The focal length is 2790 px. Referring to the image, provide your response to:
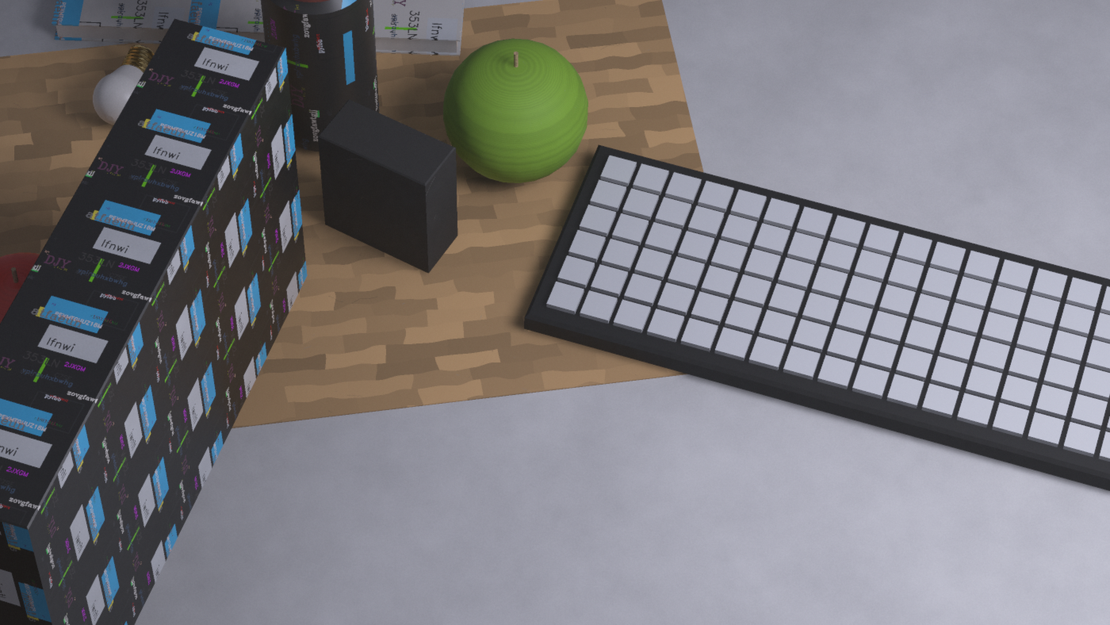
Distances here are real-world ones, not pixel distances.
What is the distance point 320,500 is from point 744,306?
25.3cm

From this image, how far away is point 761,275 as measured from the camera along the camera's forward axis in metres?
1.523

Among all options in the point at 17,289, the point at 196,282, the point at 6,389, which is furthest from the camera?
the point at 17,289

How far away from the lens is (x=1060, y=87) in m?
1.632

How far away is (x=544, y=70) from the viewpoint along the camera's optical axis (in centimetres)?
153.6

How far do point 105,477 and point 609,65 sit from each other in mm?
470

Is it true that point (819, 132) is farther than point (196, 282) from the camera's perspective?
Yes

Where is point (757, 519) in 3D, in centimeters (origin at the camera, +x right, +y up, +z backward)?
(10.5, -10.7, -144.9)

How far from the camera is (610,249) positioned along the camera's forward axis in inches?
60.31

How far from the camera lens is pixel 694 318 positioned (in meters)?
1.508

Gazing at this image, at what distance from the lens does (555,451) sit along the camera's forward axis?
147.2 cm

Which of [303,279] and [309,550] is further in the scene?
[303,279]

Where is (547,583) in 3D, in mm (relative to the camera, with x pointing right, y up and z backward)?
(-4, -138, -1423)

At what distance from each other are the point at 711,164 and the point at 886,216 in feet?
0.341

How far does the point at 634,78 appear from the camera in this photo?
64.20 inches

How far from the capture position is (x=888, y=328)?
1502 mm

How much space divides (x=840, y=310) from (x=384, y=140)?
26.3 centimetres
